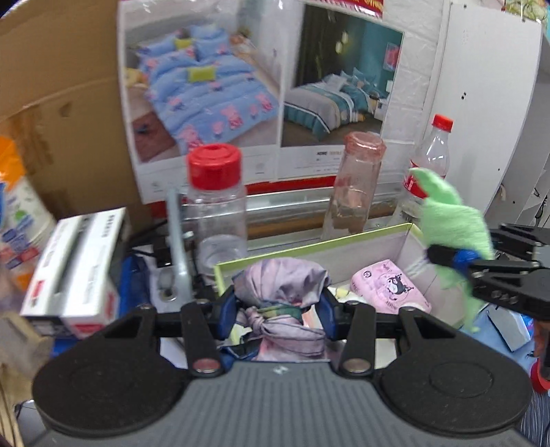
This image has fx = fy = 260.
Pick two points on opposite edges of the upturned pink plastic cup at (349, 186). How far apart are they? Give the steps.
Actual size ≈ 5.5 cm
Endpoints: (334, 183), (374, 193)
Size in the image = √((374 − 334)² + (193 − 183)²) = 41 px
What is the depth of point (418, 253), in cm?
33.4
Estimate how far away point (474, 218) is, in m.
0.178
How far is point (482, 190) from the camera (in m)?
0.348
